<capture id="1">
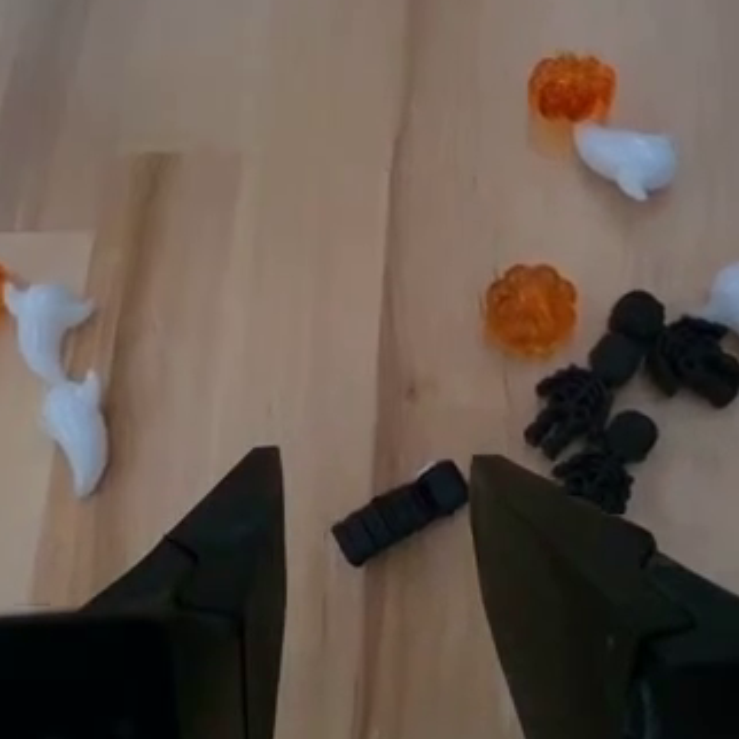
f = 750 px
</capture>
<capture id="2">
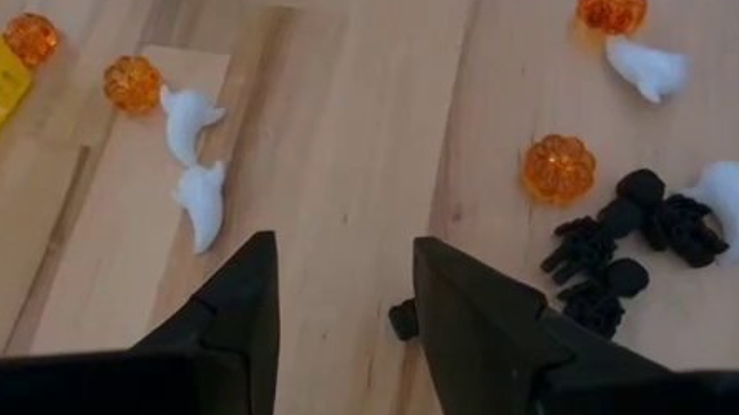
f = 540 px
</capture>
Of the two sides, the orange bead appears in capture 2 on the right.
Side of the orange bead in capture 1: right.
